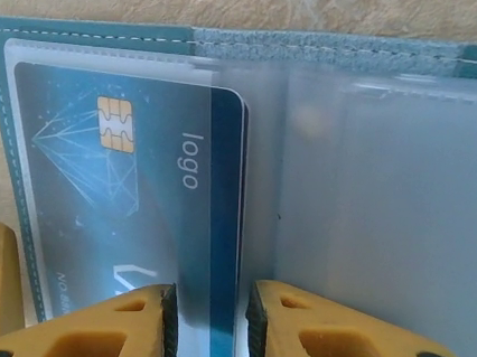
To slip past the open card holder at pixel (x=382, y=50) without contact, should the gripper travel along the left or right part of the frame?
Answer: Left.
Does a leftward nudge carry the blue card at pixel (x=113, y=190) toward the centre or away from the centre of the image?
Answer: Away from the centre.
